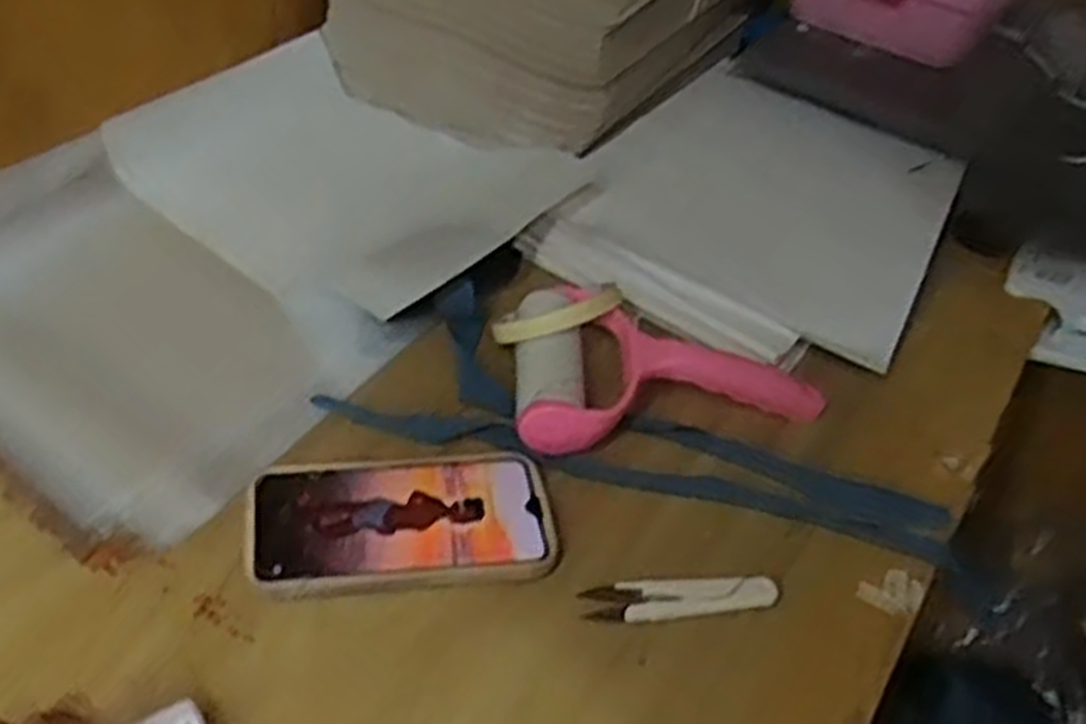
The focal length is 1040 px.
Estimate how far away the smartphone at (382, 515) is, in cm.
55.3
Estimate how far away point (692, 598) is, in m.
0.526
